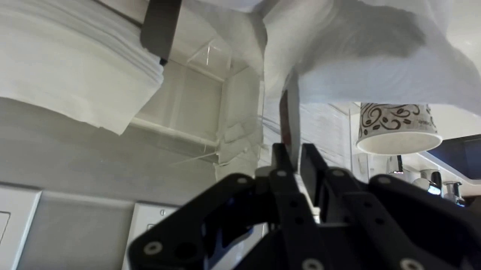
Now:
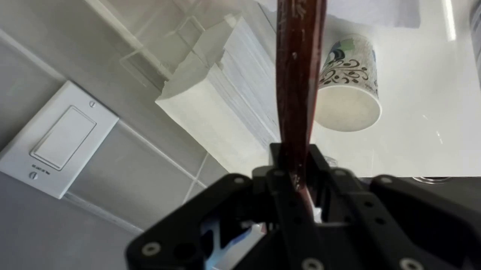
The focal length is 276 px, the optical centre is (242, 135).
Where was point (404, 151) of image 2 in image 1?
[463, 120]
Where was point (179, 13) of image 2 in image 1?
[197, 79]
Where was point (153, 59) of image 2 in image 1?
[192, 138]
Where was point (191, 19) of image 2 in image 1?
[210, 77]
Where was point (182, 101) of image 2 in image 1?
hidden
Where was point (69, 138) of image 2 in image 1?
hidden
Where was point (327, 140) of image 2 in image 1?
hidden
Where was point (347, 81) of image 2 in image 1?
[398, 125]
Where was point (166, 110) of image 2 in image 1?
hidden
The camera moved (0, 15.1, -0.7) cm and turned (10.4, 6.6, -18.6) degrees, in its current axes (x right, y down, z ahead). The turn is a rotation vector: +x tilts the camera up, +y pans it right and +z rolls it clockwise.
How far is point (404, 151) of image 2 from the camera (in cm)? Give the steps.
Match in image 1: (463, 120)
Lens distortion: small
Without the rotation = (463, 120) rotated by (-10.4, -6.6, 18.6) degrees = (407, 232)
Parallax in y = 232 - 151 = 81 px
Pixels from centre = 232 - 135 = 97 px
Depth = (focal length × move down - pixels from centre × move ahead) / parallax = (276 × 15.1 - 97 × (-0.7)) / 81 = (4167.6 - (-67.9)) / 81 = 4235.5 / 81 = 52.3 cm
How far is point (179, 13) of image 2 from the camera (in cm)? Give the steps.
Match in image 1: (197, 79)
Lens distortion: small
Without the rotation = (197, 79) rotated by (-10.4, -6.6, 18.6) degrees = (178, 112)
Parallax in y = 112 - 13 = 99 px
Pixels from centre = 112 - 135 = -23 px
Depth = (focal length × move down - pixels from centre × move ahead) / parallax = (276 × 15.1 - (-23) × (-0.7)) / 99 = (4167.6 - 16.1) / 99 = 4151.5 / 99 = 41.9 cm
